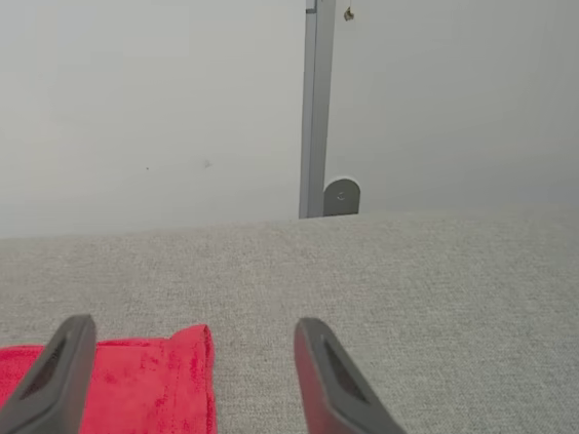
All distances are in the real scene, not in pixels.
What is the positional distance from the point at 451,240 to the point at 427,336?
0.328ft

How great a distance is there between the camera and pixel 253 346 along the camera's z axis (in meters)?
0.231

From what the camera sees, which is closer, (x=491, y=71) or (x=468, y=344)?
(x=468, y=344)

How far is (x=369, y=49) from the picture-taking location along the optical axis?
1.935 ft

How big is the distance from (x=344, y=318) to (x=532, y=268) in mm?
119

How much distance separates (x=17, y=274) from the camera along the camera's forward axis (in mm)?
277

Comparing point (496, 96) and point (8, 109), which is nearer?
point (8, 109)

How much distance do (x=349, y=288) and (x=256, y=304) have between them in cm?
5.1

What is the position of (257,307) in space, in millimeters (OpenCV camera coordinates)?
(-17, 46, 257)

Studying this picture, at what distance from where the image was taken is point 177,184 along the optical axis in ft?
1.816

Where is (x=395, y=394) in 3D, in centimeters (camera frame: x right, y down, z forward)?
(4.2, 7.2, 21.2)

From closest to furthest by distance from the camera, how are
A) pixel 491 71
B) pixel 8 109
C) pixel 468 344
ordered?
pixel 468 344 < pixel 8 109 < pixel 491 71

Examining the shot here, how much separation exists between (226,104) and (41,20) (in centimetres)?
19.5

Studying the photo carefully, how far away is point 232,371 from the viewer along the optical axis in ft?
0.708

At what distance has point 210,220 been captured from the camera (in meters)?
0.582

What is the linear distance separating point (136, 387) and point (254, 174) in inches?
15.07

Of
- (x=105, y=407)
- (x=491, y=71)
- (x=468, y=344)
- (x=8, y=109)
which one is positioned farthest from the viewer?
(x=491, y=71)

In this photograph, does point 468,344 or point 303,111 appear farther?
point 303,111

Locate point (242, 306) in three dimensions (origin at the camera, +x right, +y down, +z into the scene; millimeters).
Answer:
(-24, 46, 257)

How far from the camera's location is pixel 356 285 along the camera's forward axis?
280 mm

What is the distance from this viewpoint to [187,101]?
0.509 metres

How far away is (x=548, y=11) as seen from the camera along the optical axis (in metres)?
0.603

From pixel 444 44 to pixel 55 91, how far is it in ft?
1.380
